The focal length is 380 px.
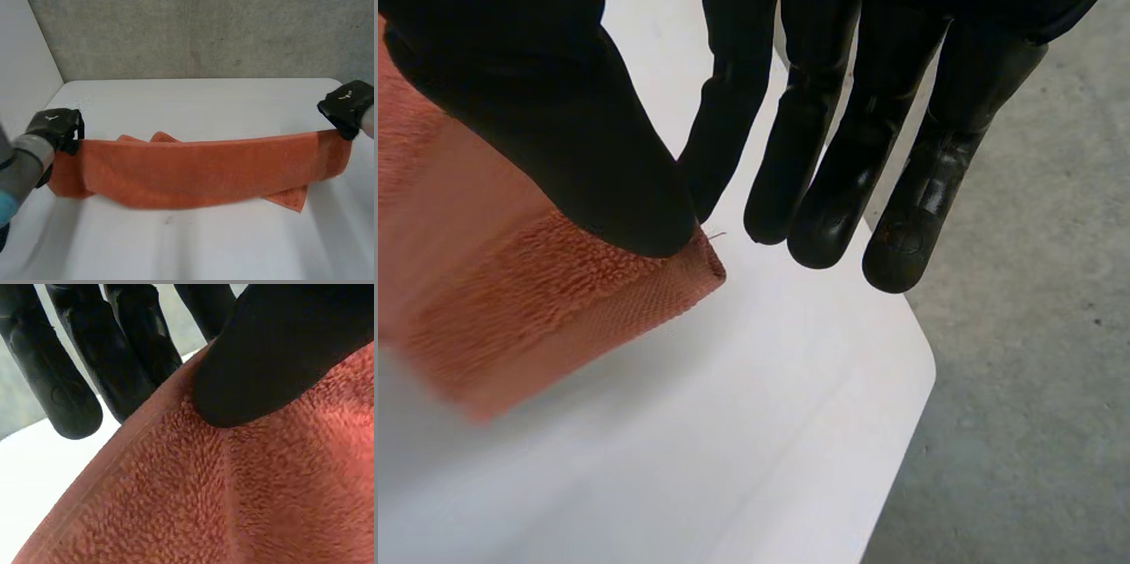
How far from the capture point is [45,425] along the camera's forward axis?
646mm

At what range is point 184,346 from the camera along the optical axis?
0.691 meters

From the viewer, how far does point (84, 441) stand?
53.2 centimetres

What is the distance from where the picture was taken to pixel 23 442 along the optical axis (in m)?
0.617

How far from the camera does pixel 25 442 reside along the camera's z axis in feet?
2.011

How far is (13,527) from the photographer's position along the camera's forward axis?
397mm

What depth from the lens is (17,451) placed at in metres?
0.592

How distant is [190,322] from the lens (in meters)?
0.677

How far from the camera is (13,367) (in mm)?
635
